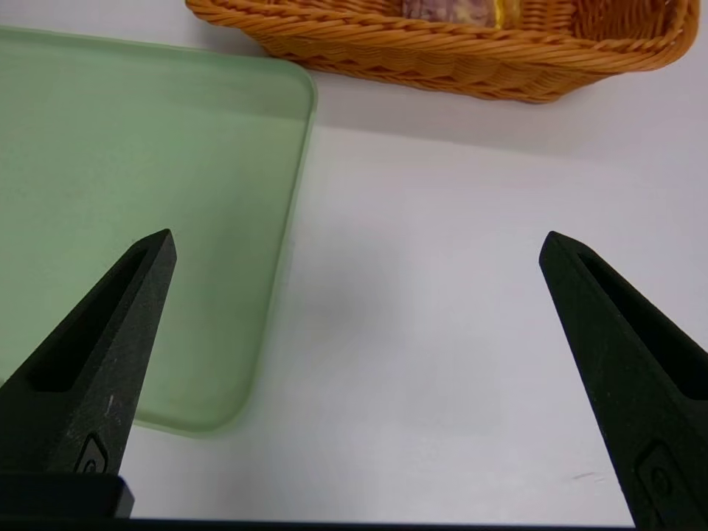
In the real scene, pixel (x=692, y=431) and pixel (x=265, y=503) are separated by 259 mm, point to point.
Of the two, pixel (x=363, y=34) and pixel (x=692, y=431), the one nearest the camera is pixel (x=692, y=431).
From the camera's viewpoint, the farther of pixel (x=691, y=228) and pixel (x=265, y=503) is pixel (x=691, y=228).
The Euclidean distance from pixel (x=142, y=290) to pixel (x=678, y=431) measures 95 mm.
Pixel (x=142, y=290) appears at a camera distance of 95 mm.
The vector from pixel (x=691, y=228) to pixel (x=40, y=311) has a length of 438 mm.
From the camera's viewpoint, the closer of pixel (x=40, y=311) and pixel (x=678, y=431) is pixel (x=678, y=431).
